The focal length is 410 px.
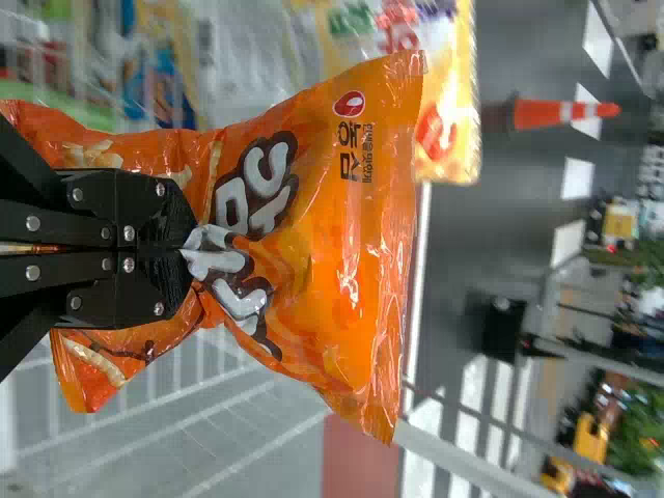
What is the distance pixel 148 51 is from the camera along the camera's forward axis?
0.42 meters

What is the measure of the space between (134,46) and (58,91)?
0.10m

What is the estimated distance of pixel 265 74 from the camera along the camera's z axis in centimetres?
29.2

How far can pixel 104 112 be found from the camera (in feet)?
1.51

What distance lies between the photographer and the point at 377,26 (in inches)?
10.49

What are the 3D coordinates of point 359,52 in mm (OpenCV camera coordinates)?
(15, -130, 271)

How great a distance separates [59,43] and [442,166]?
0.42 metres

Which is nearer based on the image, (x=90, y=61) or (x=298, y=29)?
(x=298, y=29)

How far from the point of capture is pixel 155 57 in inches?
16.58

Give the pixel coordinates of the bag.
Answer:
(342, 239)

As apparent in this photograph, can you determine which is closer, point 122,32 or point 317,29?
point 317,29

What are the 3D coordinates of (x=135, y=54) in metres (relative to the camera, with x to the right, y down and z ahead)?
(-0.213, -0.204, 0.429)

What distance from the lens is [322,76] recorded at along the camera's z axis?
11.07 inches

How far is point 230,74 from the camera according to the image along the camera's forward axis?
29.5 cm

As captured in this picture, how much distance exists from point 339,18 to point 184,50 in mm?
123

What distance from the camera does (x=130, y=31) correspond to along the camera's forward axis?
42.8 cm

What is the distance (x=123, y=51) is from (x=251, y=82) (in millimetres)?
234
